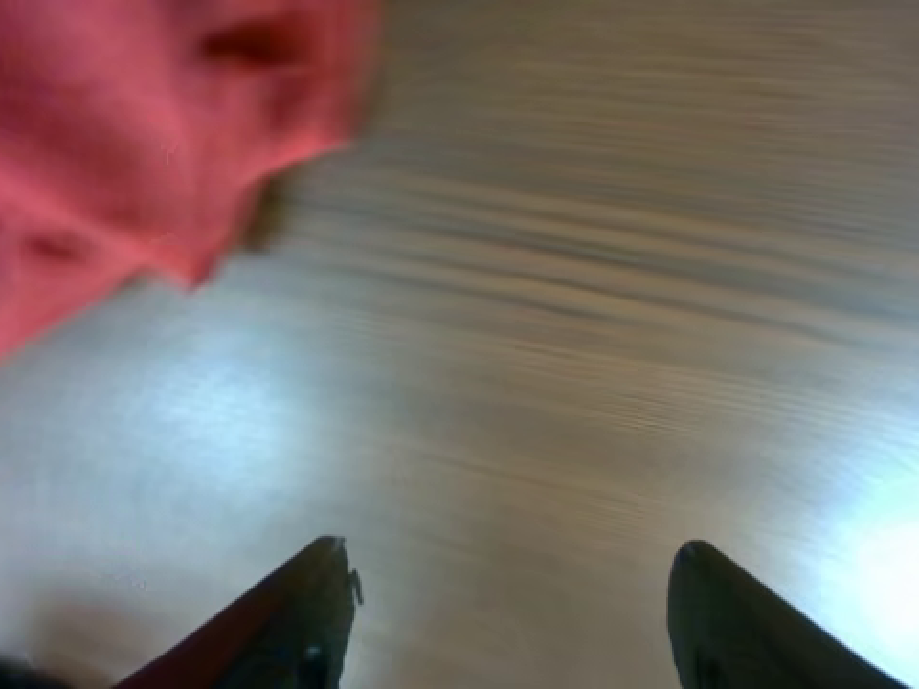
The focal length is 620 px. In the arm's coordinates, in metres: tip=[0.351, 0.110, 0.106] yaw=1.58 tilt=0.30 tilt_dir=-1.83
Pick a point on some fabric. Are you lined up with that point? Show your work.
Fabric: at (108, 113)
Where the gripper would land: (617, 332)
Offset right in the picture ≈ -0.173 m
Offset up in the picture ≈ 0.067 m
Picture right, in the arm's axes = (cos(yaw), sin(yaw)) = (cos(1.58), sin(1.58)) = (-0.009, 1.000)
Picture up, in the arm's axes = (-sin(yaw), cos(yaw)) = (-1.000, -0.009)
Move = offset right × picture right + offset up × picture up = -0.173 × (-0.009, 1.000) + 0.067 × (-1.000, -0.009) = (-0.065, -0.174) m
Target = tip + move = (0.351, 0.110) + (-0.065, -0.174) = (0.286, -0.064) m
Distance to move = √((-0.065)² + (-0.174)²) = 0.186 m
Lined up (within 0.02 m)? 0.186 ≥ 0.02, so no
